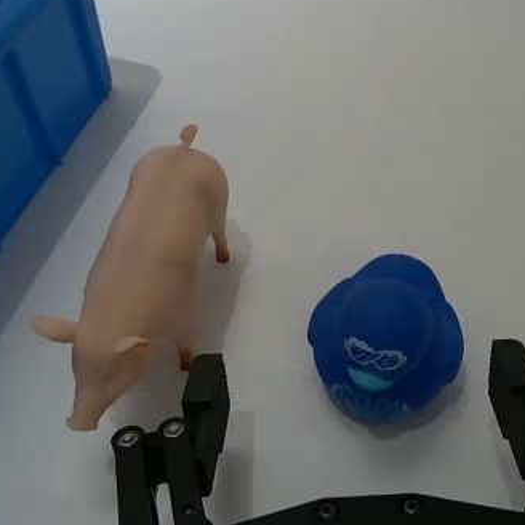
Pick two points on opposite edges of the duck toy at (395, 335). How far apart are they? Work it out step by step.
True size: about 4.5 cm
Edges: (320, 377), (451, 305)
Size in the image = sqrt((451 - 320)^2 + (377 - 305)^2) = 149 px
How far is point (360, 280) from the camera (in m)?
0.184
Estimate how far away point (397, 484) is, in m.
0.178
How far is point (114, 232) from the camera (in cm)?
17.9
